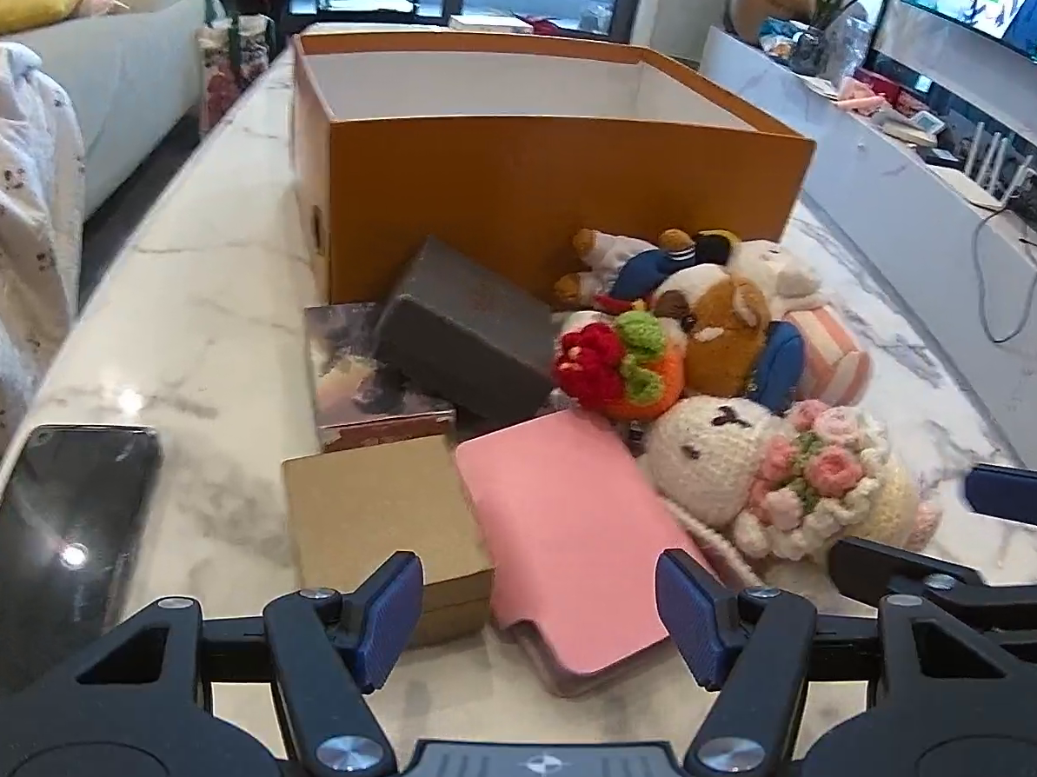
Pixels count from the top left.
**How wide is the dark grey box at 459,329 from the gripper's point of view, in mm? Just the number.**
75

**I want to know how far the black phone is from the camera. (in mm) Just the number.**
196

